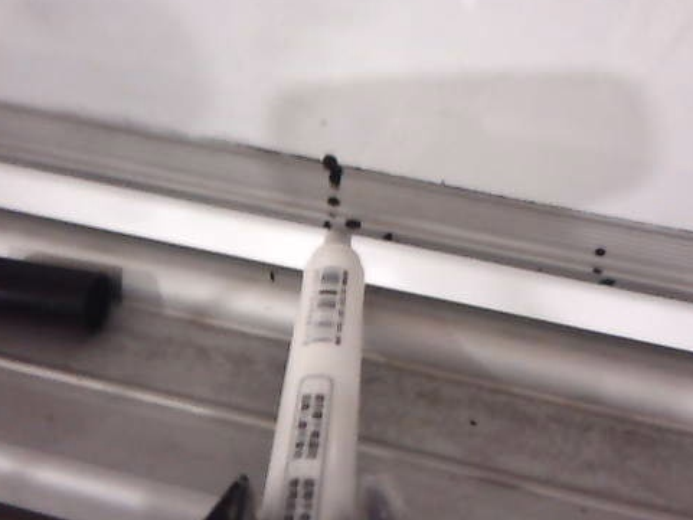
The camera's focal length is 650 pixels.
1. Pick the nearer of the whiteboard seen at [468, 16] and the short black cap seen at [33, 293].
the whiteboard
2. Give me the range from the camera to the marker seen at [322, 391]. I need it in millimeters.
122 mm
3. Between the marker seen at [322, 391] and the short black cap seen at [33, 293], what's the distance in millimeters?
80 mm
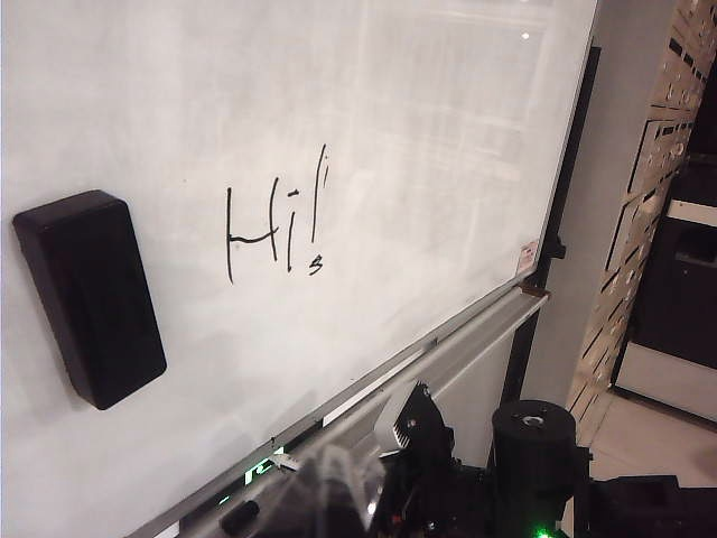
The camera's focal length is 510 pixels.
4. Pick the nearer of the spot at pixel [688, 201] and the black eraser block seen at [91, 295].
the black eraser block seen at [91, 295]
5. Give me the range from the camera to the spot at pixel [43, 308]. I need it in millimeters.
287 mm
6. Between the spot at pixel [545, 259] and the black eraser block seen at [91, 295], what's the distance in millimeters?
1021 mm
